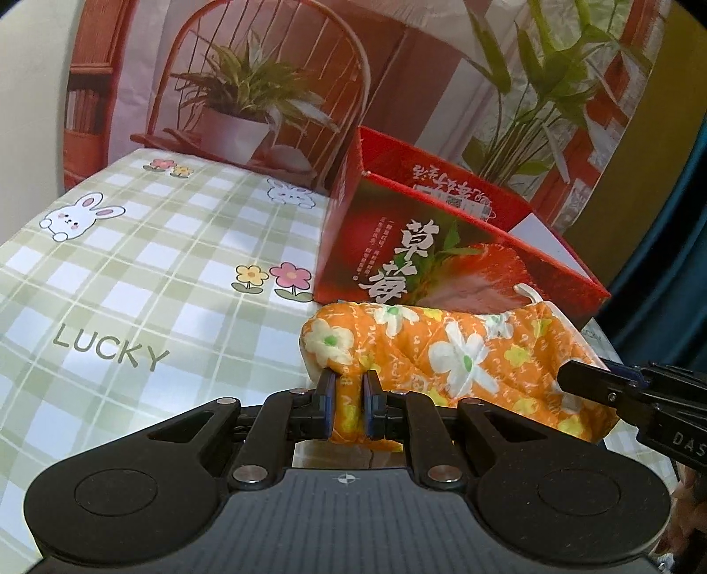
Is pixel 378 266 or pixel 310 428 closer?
pixel 310 428

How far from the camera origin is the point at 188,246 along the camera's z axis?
0.958 ft

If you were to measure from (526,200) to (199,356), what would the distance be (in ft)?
2.186

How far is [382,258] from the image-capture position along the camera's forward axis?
266 millimetres

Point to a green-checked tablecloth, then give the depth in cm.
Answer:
(155,287), 23.9 cm

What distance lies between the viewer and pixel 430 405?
3.89 inches

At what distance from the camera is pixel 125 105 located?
19.31 inches

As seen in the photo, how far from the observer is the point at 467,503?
0.051 m

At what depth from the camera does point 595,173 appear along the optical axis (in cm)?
50.9

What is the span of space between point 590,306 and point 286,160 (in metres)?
0.530

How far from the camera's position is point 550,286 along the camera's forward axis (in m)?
0.275

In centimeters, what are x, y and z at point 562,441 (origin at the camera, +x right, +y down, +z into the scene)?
(5.2, 3.4, 6.2)

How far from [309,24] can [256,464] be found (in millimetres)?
593

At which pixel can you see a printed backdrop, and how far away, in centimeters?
[265, 88], 47.3 centimeters

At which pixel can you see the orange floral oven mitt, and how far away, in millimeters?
(442, 353), 174 millimeters

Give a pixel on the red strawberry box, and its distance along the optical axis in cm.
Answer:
(442, 261), 26.4 cm

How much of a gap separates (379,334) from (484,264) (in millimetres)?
147

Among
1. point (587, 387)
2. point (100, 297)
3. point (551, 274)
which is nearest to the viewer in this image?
point (587, 387)

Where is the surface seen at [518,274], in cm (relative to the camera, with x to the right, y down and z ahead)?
(15.5, -2.1, 26.9)

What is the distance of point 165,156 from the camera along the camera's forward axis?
0.421 m

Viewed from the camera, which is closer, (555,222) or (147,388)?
(147,388)
